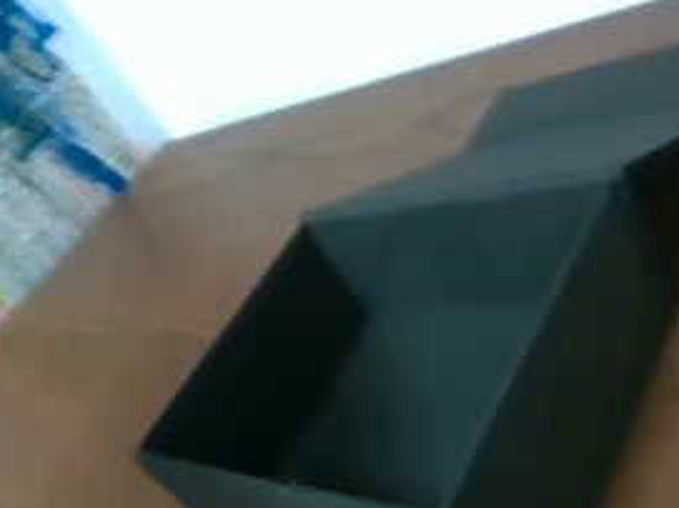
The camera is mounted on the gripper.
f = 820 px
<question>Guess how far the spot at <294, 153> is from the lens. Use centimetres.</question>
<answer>approx. 82.9 cm</answer>
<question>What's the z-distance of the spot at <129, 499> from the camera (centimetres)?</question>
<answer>approx. 51.9 cm</answer>
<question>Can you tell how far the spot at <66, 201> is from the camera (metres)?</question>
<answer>approx. 1.043 m</answer>
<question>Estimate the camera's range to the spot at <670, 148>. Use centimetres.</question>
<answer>approx. 41.7 cm</answer>
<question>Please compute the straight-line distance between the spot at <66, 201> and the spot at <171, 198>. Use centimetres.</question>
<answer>approx. 19.4 cm</answer>
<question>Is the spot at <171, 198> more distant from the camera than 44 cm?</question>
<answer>yes</answer>
